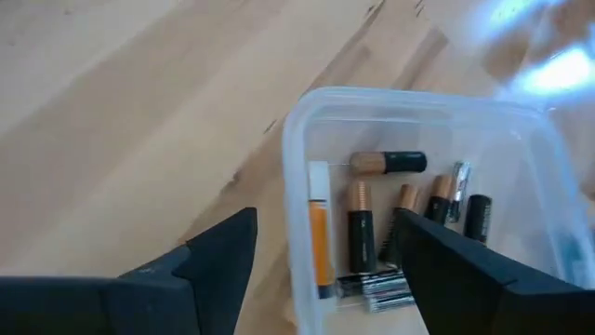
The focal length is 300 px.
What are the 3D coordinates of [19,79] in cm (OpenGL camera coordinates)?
(-12.6, 4.1, -13.4)

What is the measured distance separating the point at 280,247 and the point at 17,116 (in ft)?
0.432

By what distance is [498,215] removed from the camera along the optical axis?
20.8cm

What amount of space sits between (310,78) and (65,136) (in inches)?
5.12

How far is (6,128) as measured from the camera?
128mm

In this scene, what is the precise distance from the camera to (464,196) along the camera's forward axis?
19.9 cm

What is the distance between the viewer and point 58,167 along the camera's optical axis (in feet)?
0.427

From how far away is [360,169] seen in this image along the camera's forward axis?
0.574 feet

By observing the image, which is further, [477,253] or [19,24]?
[19,24]

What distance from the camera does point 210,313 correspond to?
0.057 m

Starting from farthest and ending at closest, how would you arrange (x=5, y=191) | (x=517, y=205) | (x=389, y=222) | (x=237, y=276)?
(x=517, y=205) → (x=389, y=222) → (x=5, y=191) → (x=237, y=276)

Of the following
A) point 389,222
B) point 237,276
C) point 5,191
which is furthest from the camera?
point 389,222

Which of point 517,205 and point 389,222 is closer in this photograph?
point 389,222

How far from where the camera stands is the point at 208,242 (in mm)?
76

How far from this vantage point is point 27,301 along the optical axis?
3.7 centimetres

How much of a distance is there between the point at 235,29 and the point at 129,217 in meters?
0.119

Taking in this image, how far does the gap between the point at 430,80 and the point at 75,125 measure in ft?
0.717

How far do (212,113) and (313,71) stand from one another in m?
0.069

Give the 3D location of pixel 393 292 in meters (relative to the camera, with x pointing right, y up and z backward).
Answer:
(0.052, -0.068, -0.166)

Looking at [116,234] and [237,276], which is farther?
[116,234]

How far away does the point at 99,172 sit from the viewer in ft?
0.442

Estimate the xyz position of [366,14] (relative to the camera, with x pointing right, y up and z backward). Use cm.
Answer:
(4.8, 11.2, -21.6)

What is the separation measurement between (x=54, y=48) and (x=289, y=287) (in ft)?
0.530
